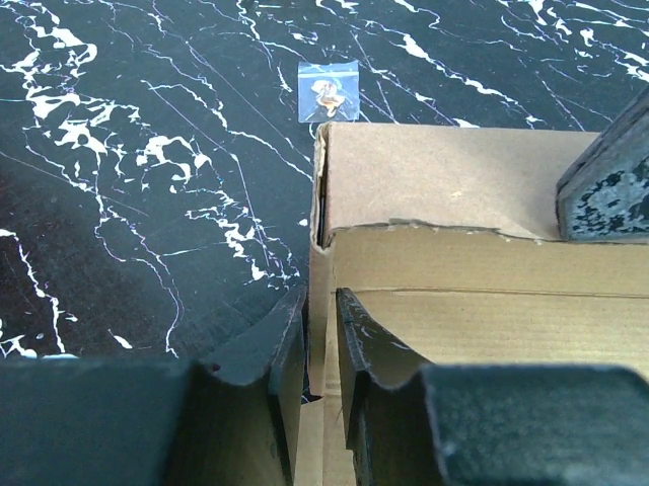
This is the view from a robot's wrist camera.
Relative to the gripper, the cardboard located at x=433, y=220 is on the right.
